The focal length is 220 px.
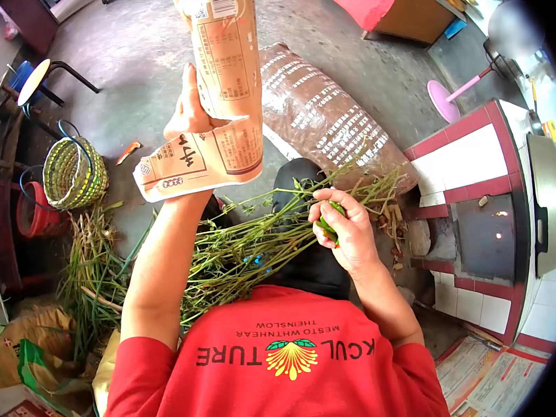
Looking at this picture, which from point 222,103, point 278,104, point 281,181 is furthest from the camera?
point 278,104

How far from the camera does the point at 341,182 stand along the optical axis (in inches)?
27.62

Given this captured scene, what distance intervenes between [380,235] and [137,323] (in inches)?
38.90

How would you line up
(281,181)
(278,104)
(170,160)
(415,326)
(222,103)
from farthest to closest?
(278,104), (281,181), (415,326), (170,160), (222,103)

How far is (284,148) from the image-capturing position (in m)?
0.745

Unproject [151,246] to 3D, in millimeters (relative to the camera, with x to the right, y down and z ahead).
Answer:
(-151, 46, 223)

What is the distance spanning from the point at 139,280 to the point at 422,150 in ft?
3.198

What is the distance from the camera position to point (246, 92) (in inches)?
5.93

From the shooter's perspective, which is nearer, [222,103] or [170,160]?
[222,103]

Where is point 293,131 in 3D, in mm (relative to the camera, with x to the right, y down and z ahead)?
(55, -252, 673)

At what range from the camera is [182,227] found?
23.3 cm

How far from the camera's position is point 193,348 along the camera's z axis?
0.194 meters

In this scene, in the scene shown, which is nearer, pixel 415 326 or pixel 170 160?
pixel 170 160

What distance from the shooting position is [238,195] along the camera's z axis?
85.5 centimetres

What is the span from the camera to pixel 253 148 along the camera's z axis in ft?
0.678

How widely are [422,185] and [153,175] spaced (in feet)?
3.036

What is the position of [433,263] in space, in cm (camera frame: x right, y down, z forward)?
(72.8, 24.7, 77.2)

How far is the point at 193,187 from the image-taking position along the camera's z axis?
232 mm

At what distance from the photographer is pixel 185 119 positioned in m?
0.189

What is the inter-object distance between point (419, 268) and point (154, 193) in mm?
1113

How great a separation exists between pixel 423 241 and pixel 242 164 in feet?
3.297

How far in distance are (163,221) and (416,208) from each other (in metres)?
0.987
